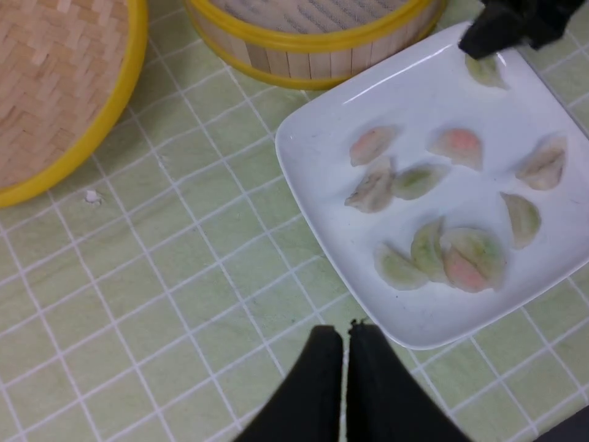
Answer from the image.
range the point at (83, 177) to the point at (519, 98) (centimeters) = 39.0
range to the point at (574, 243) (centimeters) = 44.1
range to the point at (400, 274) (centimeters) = 43.9
